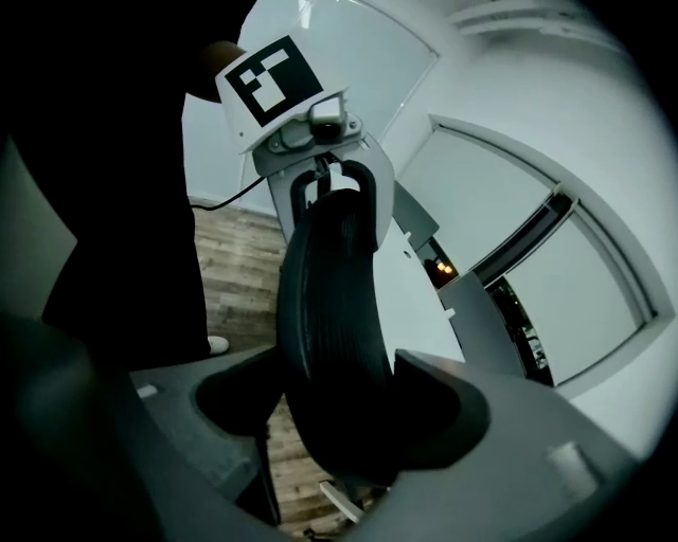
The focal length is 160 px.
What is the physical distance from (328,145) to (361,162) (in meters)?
0.031

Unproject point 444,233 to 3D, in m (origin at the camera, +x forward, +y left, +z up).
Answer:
(1.089, -0.812, 0.278)

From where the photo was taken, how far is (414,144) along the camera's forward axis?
1350 mm

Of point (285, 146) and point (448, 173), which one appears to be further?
point (448, 173)

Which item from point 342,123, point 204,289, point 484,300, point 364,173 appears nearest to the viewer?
point 342,123

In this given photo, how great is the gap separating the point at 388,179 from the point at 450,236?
47.74 inches

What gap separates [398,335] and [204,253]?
155.2 cm

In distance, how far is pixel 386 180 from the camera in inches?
5.16

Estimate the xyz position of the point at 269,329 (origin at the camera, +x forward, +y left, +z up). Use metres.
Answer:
(1.092, 0.520, -0.451)

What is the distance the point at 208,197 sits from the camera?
141.9cm

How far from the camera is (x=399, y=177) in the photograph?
1.626 metres

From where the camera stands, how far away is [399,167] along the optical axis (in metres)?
1.553

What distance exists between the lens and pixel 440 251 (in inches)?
43.82

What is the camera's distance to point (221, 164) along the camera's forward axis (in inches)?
47.59

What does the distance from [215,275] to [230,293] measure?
20.5 cm

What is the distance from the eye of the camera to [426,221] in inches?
41.02

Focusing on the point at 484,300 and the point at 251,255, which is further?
the point at 251,255

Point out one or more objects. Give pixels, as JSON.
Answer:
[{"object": "backrest", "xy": [333, 340]}]
